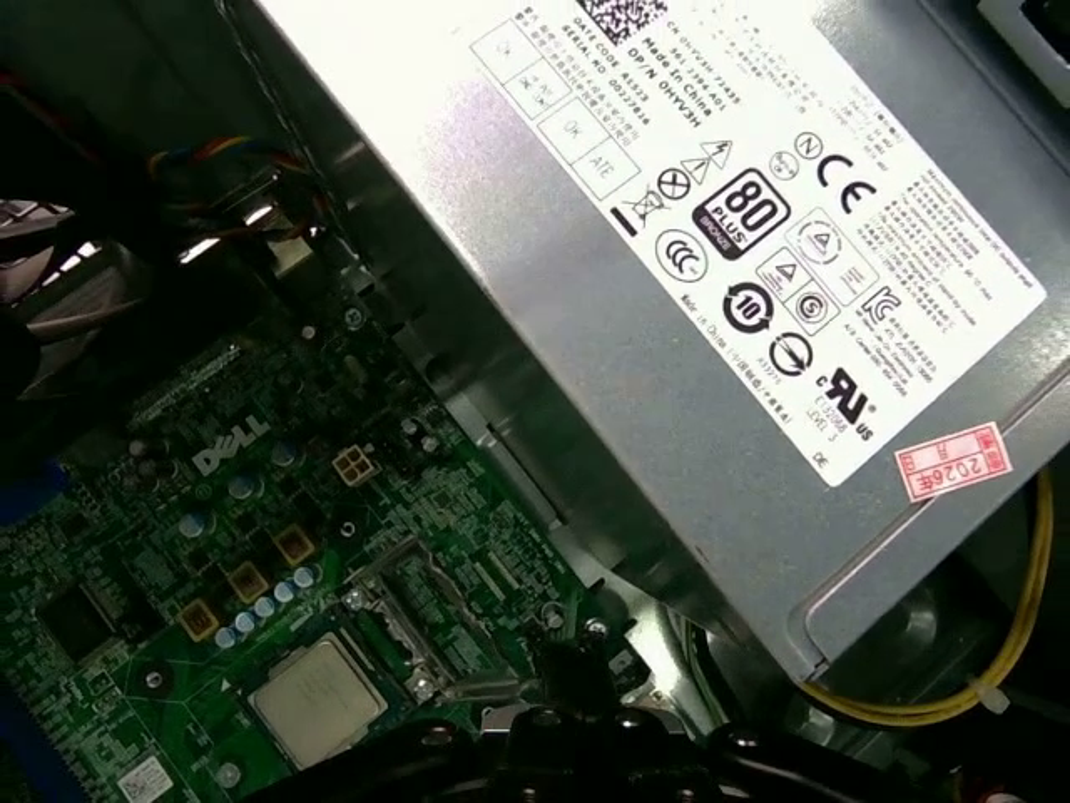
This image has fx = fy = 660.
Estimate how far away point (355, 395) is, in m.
0.224
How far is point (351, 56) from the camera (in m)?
0.089
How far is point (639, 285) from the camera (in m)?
0.087
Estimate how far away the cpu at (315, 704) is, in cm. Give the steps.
True size ~ 3.3 cm
Edges: (275, 735), (361, 670)
Size in pixels = sqrt((361 - 275)**2 + (735 - 670)**2) = 108 px
Distance from the camera = focal length * true size / size in pixels = 660 * 3.3 / 108 = 20.2 cm
